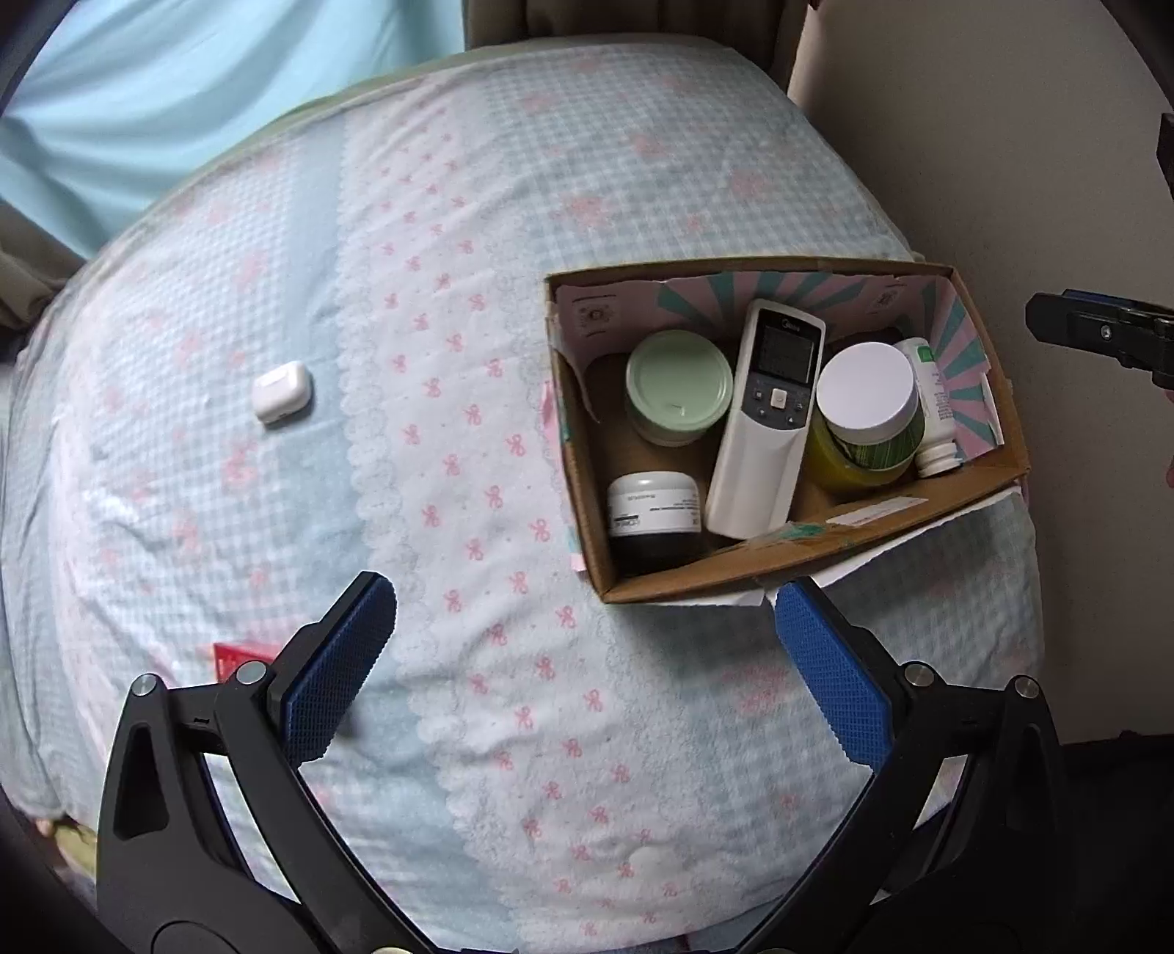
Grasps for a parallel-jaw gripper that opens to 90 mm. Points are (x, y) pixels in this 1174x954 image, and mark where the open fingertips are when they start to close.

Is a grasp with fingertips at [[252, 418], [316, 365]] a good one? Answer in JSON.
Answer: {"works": true}

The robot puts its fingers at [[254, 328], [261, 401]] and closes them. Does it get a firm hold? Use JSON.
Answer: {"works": false, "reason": "finger_hits_object"}

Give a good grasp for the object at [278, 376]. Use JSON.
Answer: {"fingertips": [[280, 363], [288, 427]]}

